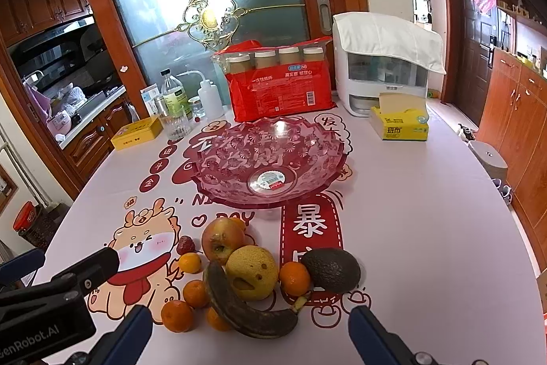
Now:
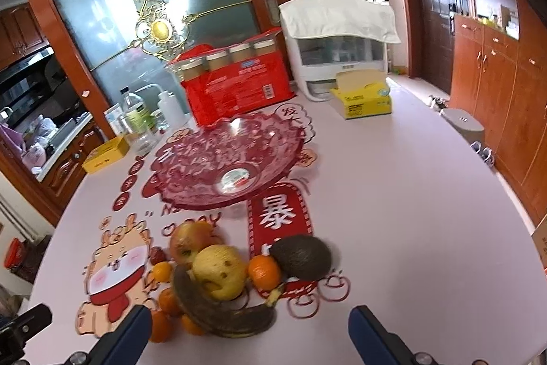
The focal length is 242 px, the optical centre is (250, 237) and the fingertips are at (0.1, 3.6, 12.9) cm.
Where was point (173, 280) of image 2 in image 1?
[206, 275]
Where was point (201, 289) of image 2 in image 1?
[232, 286]
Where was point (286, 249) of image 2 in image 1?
[319, 261]
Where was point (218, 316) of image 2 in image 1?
[247, 316]
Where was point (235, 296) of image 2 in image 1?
[263, 298]
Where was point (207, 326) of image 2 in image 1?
[236, 324]
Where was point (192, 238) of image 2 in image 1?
[228, 235]
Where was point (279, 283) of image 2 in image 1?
[306, 291]
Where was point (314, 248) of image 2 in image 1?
[346, 264]
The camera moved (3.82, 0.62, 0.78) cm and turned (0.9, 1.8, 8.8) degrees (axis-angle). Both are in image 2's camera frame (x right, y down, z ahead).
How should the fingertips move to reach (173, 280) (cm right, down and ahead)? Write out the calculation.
Match in image 1: (206, 275)
Lens distortion: too large to triangulate
Depth by eye: about 26.8 cm
Right of the camera: about -8.9 cm
Down from the camera: about 5.0 cm
From the fingertips = (right, down, depth) - fingertips = (-8.9, 5.0, 26.8) - (0.1, 3.6, 12.9) = (-9.0, 1.4, 13.9) cm
Between the fingers? no
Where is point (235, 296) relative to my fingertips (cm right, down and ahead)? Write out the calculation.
Match in image 1: (263, 298)
Lens distortion: small
Corrected for the turn = (263, 298) rotated by (-0.9, -1.8, -8.8) degrees = (265, 300)
Shift in x = 265 - 235 = 30 px
Pixels from centre = 265 - 250 = 15 px
Depth = (focal length * move right - pixels from centre * move ahead) / shift = (242 * 3.82 - 15 * 0.78) / 30 = (924.44 - 11.7) / 30 = 912.74 / 30 = 30.4 cm
Right of the camera: about -1.9 cm
Down from the camera: about 7.6 cm
From the fingertips = (right, down, depth) - fingertips = (-1.9, 7.6, 30.4) - (0.1, 3.6, 12.9) = (-2.0, 4.0, 17.5) cm
Between the fingers? no
